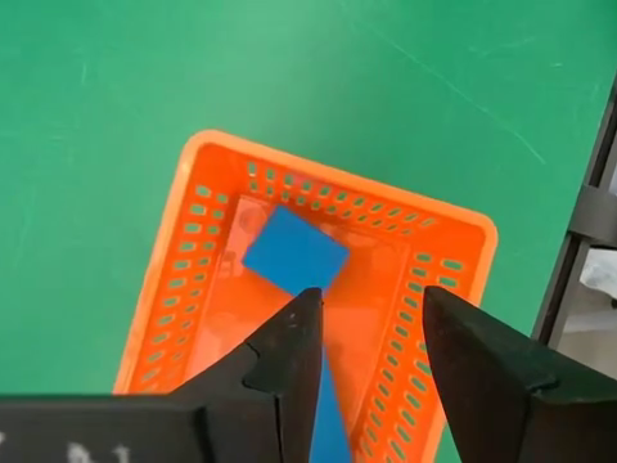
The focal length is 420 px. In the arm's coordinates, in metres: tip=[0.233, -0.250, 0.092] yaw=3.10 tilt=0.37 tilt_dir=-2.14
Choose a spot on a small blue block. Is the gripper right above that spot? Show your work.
Small blue block: at (293, 256)
Spot straight below the gripper: (324, 274)
Offset right in the image: about -0.013 m
Offset up in the image: about 0.007 m
Image right, in the arm's axes = (cos(yaw), sin(yaw)) = (cos(3.10), sin(3.10)) = (-0.999, 0.042)
Image up, in the arm's axes = (-sin(yaw), cos(yaw)) = (-0.042, -0.999)
Move = offset right * image right + offset up * image up = -0.013 * (-0.999, 0.042) + 0.007 * (-0.042, -0.999) = (0.013, -0.008) m
Target = tip + move = (0.233, -0.250) + (0.013, -0.008) = (0.246, -0.258) m
Distance to move = sqrt(0.013^2 + (-0.008)^2) = 0.015 m
Lined up (within 0.02 m)? 0.015 < 0.02, so yes
